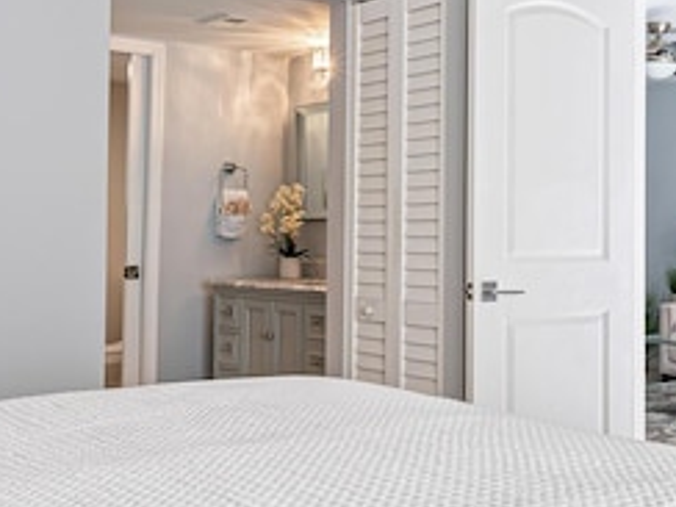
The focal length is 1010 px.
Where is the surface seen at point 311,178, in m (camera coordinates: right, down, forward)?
(-0.14, -0.47, 6.45)

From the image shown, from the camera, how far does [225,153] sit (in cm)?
648

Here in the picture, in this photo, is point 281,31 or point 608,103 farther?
point 281,31

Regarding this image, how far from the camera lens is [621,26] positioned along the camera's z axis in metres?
3.81

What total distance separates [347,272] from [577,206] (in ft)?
3.28

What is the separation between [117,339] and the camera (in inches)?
309

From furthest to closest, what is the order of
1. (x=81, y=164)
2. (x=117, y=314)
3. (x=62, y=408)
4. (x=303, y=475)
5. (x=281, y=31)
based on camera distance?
1. (x=117, y=314)
2. (x=281, y=31)
3. (x=81, y=164)
4. (x=62, y=408)
5. (x=303, y=475)

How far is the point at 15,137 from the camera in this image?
3.50 meters

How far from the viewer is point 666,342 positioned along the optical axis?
21.0 ft

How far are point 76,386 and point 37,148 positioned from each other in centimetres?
81

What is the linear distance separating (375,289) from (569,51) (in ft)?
3.89

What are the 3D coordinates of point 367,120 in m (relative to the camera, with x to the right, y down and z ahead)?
(0.13, -0.53, 4.09)

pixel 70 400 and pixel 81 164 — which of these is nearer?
pixel 70 400

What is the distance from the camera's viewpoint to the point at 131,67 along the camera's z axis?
6262 millimetres

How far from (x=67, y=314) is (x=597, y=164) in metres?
1.96

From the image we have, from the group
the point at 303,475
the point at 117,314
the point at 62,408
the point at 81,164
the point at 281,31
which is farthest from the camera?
the point at 117,314

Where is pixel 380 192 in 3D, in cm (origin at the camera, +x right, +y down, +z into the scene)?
(18, -24, 399)

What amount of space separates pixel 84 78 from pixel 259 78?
10.1 ft

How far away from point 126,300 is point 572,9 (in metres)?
3.43

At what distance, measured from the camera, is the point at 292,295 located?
18.3ft

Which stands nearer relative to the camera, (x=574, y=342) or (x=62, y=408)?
(x=62, y=408)

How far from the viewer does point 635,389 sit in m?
3.80

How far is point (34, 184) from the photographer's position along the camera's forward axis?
3.53 metres
